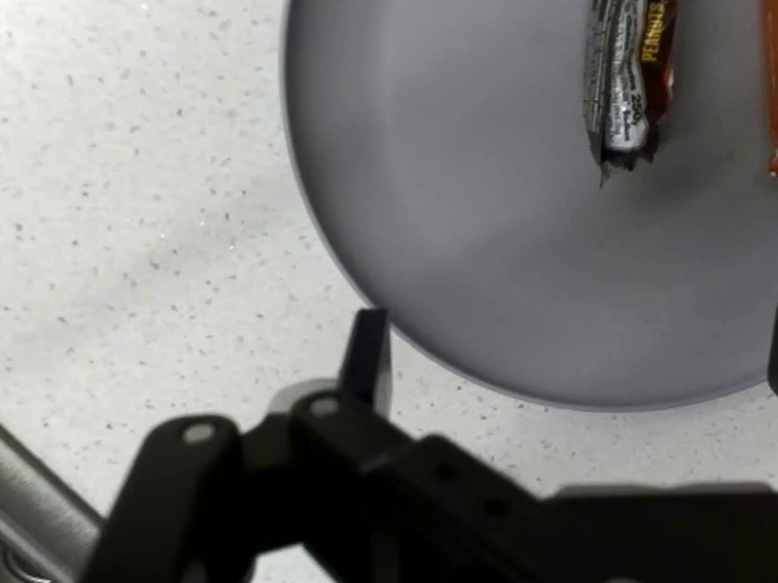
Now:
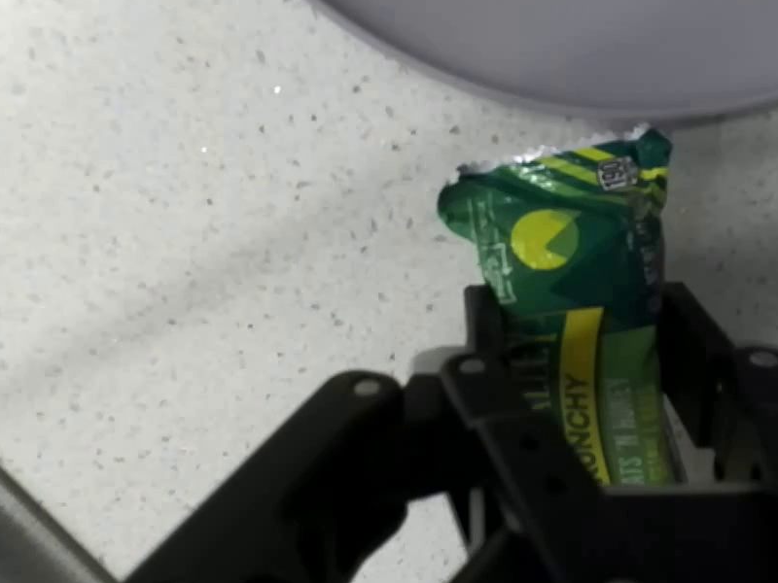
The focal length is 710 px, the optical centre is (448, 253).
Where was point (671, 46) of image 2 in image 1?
[654, 363]
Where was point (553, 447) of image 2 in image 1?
on the gripper
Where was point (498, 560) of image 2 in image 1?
on the gripper
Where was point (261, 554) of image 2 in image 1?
on the gripper
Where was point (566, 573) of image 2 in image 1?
on the gripper
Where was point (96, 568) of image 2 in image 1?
out of view
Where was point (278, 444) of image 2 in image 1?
on the gripper
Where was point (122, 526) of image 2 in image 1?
out of view
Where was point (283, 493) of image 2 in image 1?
on the gripper
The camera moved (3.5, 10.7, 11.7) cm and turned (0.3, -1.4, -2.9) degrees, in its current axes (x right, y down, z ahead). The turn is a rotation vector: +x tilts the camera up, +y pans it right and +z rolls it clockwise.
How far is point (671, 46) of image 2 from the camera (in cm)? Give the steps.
Same point in image 1: (654, 363)
Lens distortion: small
Without the rotation = (654, 363) rotated by (-0.3, 1.4, 2.9) degrees = (667, 378)
Shift in y = 378 - 46 = 332 px
Pixels from centre = 378 - 253 = 125 px
Depth = (focal length * move down - pixels from centre * move ahead) / shift = (710 * 10.7 - 125 * 11.7) / 332 = (7597 - 1462.5) / 332 = 6134.5 / 332 = 18.5 cm
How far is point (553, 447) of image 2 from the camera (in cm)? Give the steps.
Same point in image 1: it moves with the camera, so can't triangulate
Estimated depth ~ 9.6 cm
